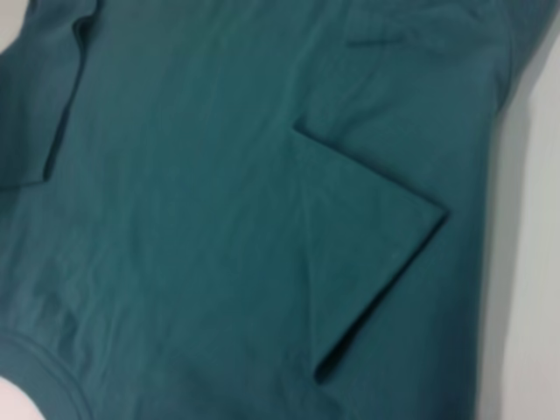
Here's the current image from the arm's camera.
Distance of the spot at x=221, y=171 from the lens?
about 12.5 inches
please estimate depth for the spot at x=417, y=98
about 10.5 inches
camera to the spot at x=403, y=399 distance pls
about 8.7 inches
